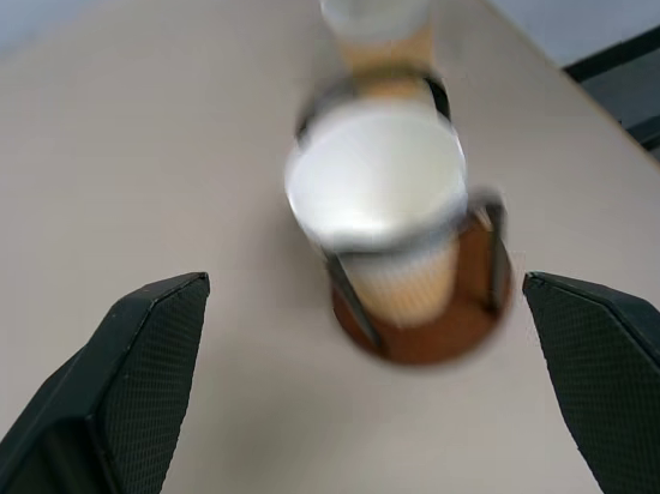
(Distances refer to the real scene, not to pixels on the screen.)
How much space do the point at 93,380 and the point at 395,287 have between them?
6.33 inches

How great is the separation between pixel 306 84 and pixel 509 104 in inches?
6.19

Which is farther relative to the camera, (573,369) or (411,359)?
(411,359)

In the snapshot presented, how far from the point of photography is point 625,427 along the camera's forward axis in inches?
2.77

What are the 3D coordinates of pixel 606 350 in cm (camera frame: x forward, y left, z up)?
(7.5, -4.3, -1.6)

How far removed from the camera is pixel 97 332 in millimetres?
69

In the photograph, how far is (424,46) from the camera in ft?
1.066

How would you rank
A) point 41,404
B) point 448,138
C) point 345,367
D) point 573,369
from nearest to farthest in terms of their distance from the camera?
point 41,404 < point 573,369 < point 448,138 < point 345,367

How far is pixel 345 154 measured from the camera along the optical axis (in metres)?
0.221

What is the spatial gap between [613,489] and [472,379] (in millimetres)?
173

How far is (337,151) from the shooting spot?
220mm

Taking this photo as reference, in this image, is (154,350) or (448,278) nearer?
(154,350)

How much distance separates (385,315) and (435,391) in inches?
1.81

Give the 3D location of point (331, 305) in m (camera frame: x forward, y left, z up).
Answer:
(0.279, -0.001, -0.034)

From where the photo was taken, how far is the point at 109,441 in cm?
5.9

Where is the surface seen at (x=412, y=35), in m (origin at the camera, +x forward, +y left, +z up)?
(0.305, -0.053, 0.136)

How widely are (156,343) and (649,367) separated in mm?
71

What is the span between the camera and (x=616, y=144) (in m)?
0.292

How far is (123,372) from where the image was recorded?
0.204 feet

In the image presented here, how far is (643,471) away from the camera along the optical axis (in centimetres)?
6.7

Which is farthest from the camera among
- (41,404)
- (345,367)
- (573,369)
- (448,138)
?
(345,367)

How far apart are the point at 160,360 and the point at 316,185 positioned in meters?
0.152

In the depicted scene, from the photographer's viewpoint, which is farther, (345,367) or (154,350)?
(345,367)
